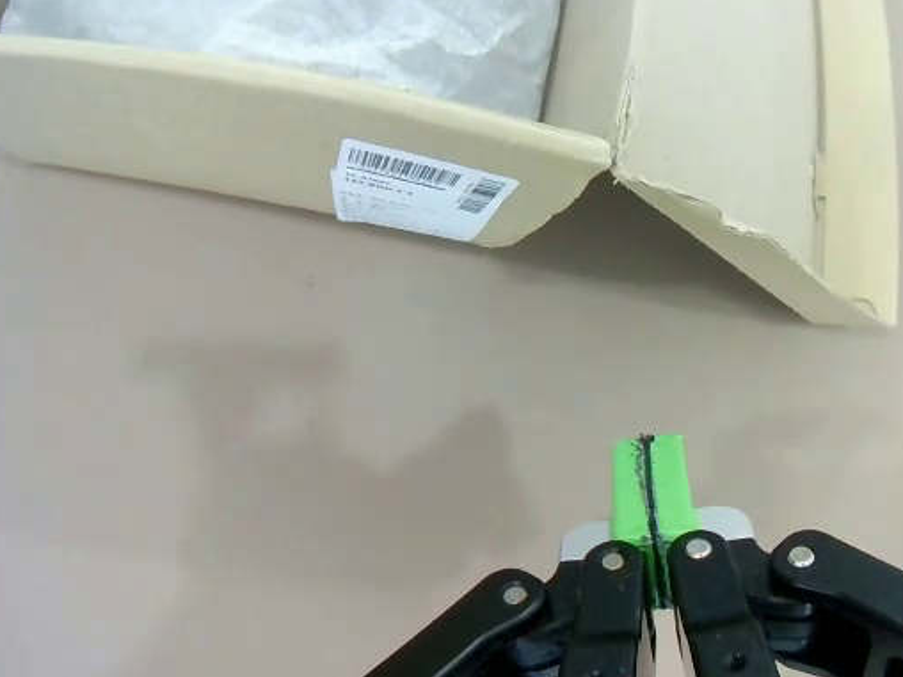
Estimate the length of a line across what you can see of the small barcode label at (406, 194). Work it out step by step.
Real size ≈ 5.2 cm
Endpoints: (332, 176), (492, 215)
Apparent size = √((492 − 332)² + (215 − 176)²) = 165 px
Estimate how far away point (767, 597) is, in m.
0.10
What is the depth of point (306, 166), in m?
0.18
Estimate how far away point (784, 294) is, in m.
0.26
